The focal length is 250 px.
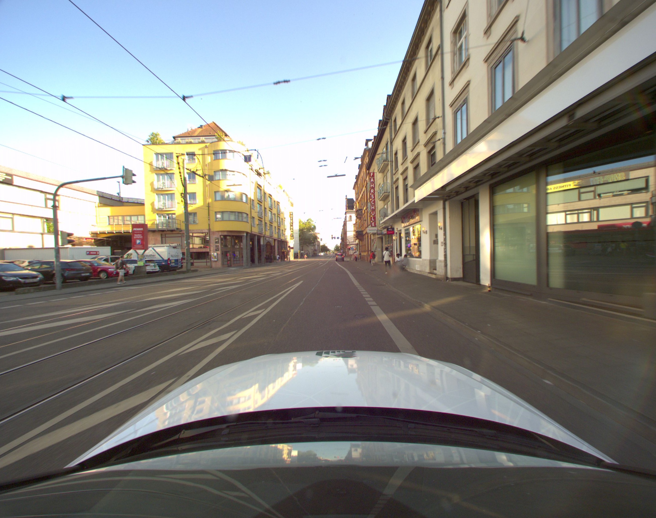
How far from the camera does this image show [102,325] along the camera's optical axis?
5.78m

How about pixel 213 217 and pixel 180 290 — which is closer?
pixel 180 290

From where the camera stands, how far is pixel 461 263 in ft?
36.4

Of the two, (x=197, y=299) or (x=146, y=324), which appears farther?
(x=197, y=299)

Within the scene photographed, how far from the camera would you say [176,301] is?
8.61 m

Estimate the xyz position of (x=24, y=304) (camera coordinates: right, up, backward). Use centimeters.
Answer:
(-1173, -177, -935)

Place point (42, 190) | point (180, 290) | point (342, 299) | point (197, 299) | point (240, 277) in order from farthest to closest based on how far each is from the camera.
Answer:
point (42, 190) → point (240, 277) → point (180, 290) → point (197, 299) → point (342, 299)

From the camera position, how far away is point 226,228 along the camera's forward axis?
108ft

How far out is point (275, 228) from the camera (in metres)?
53.1

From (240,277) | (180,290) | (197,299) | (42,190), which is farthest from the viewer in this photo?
(42,190)

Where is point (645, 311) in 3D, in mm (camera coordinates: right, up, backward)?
(5332, -906, -4183)

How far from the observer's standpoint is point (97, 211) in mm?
34554

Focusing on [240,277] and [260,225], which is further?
[260,225]

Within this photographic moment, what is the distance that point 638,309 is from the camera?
432cm

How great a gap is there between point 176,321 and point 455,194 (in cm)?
1073

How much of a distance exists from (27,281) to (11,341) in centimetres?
1196

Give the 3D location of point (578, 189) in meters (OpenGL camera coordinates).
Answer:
(8.35, 2.29, -8.33)

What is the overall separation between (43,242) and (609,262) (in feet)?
149

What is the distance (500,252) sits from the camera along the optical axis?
25.6 ft

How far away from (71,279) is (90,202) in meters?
27.3

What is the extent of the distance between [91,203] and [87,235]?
4472 mm

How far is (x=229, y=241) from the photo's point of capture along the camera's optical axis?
36743 mm

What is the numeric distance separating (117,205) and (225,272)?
87.2 feet
